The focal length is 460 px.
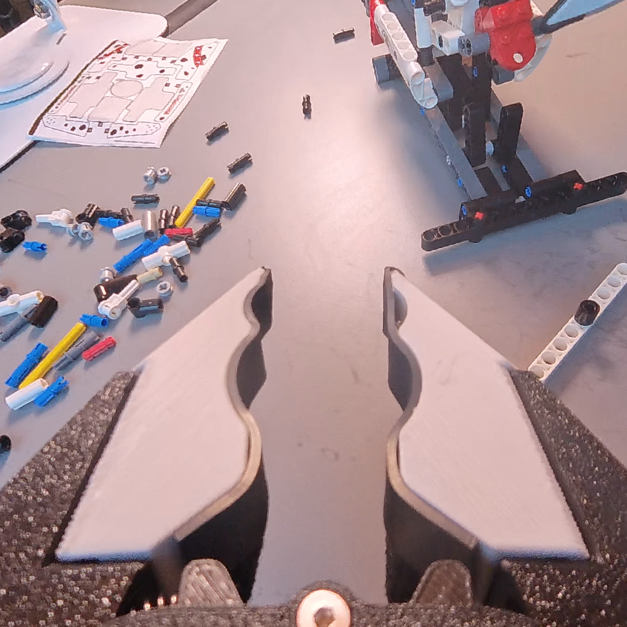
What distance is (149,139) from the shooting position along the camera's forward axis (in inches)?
12.75

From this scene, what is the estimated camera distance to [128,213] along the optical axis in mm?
280

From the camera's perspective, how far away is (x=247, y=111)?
0.325 m

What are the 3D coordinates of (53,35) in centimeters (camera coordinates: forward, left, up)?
(43.4, 22.9, 24.5)

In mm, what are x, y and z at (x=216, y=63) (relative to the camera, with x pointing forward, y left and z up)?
(370, 73, 193)

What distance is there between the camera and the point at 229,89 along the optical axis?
34.6cm

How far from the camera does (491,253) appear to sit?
21.9 centimetres

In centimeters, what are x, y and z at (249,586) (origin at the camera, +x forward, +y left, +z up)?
(15.8, 2.1, -9.5)

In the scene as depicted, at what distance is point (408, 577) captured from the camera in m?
0.150

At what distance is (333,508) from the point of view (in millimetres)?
168

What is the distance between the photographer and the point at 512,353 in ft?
0.618

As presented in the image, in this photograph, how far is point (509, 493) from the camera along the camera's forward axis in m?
0.069
